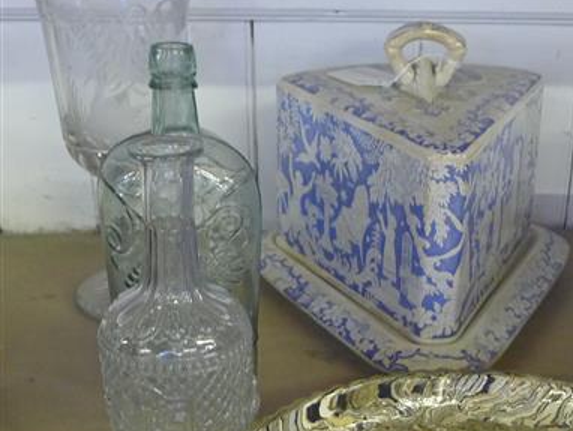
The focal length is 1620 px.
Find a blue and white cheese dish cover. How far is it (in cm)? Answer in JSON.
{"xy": [408, 180], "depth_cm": 96.5}
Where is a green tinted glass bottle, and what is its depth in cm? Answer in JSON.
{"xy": [212, 189], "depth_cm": 98.9}
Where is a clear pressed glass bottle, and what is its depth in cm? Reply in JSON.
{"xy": [173, 349], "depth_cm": 88.0}
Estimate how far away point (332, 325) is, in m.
1.04
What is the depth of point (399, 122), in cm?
98.0
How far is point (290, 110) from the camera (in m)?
1.04
